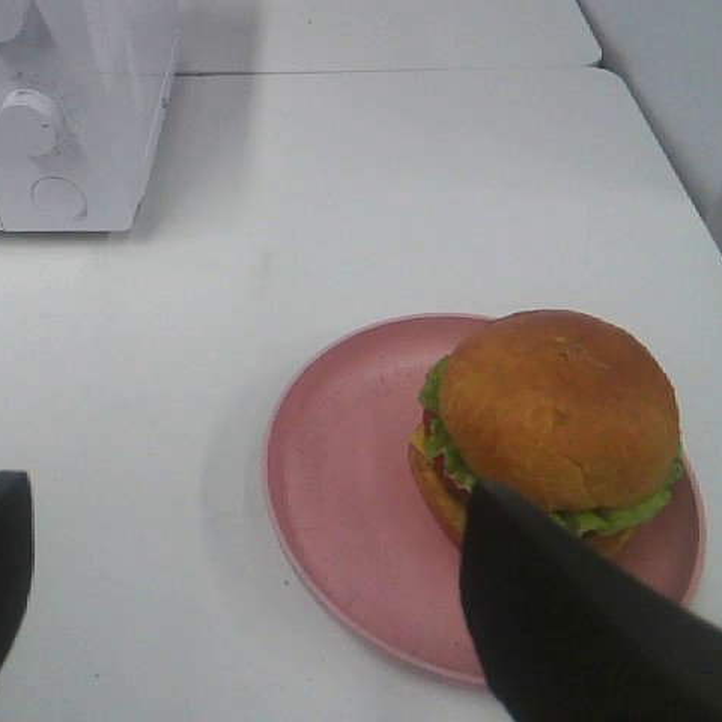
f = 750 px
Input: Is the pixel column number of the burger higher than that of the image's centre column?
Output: yes
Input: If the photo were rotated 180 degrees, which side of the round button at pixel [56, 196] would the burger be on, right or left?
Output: left
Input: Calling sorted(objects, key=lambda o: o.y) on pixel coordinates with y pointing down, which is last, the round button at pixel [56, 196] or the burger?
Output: the burger
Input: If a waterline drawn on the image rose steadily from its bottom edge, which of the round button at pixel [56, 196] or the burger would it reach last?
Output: the round button
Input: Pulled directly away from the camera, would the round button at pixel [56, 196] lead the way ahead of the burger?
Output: yes
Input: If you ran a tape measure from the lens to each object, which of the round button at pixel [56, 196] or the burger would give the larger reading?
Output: the round button
